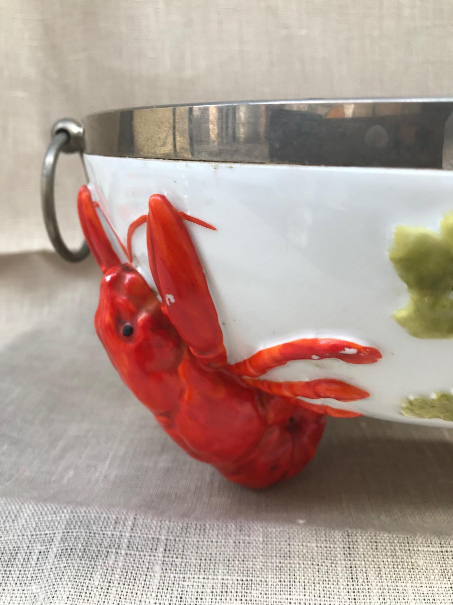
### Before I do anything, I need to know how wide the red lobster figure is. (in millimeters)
Roughly 64 mm

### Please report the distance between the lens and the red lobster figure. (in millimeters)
Roughly 260 mm

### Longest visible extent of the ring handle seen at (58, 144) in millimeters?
Roughly 49 mm

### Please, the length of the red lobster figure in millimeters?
Roughly 112 mm

